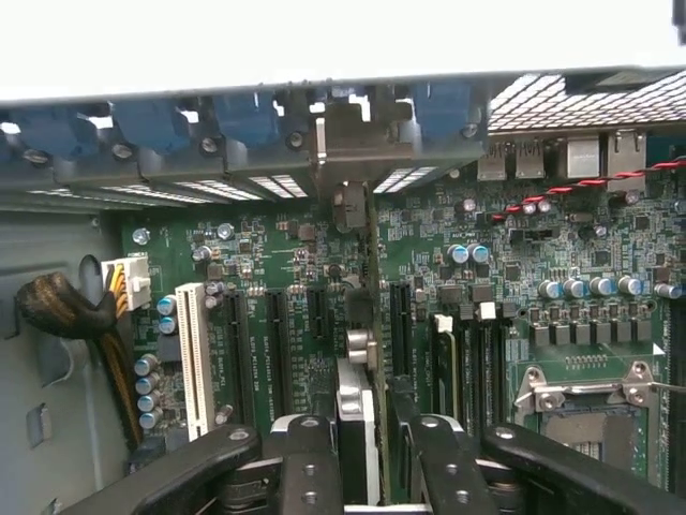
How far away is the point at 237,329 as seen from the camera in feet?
0.68

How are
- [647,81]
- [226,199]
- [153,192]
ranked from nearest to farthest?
[647,81]
[153,192]
[226,199]

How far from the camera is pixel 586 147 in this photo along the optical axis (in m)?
0.18

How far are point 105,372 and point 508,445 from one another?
0.18 meters

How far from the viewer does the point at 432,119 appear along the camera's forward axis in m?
0.09

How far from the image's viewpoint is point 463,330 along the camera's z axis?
0.678 ft

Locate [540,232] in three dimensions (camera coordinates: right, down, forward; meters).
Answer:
(0.095, -0.014, 0.200)

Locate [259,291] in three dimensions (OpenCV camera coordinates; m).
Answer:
(-0.041, 0.014, 0.210)

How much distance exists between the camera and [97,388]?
19.1 cm

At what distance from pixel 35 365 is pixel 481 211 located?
0.20 m

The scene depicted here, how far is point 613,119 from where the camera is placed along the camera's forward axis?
162 millimetres

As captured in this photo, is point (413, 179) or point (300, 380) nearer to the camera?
point (413, 179)

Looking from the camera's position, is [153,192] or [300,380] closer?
[153,192]

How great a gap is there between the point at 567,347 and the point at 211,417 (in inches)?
7.22

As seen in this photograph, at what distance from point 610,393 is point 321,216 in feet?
0.57

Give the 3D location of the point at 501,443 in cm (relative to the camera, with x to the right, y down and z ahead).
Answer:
(3.8, 4.3, 10.0)

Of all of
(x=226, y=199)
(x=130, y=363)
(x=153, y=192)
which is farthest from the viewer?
(x=130, y=363)

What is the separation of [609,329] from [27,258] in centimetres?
25.9

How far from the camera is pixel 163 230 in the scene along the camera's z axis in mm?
207

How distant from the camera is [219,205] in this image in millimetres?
206

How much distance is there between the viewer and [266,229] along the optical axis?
0.21 meters

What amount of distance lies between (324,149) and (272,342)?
134 millimetres

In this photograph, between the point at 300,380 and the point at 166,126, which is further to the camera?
the point at 300,380
